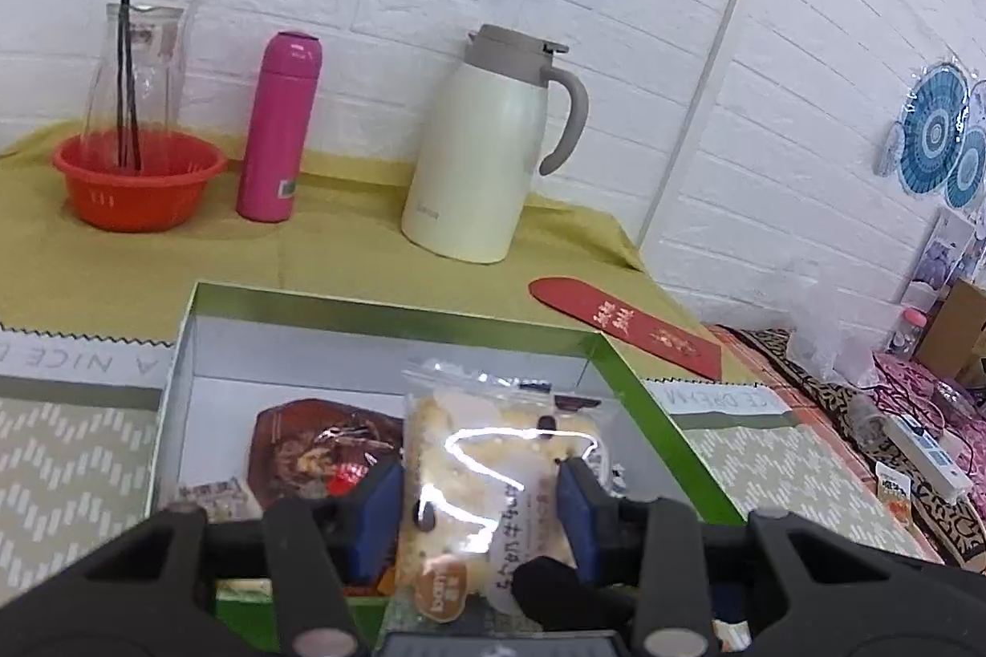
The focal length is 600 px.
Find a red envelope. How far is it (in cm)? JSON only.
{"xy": [626, 326], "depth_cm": 63.7}
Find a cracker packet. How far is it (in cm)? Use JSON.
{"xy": [497, 475], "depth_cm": 15.3}
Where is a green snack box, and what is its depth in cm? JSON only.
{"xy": [405, 314], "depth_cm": 37.0}
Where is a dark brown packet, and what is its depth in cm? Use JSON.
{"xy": [317, 443], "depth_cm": 30.8}
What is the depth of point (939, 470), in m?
0.723
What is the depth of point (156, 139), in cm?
49.1
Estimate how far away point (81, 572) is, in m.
0.064
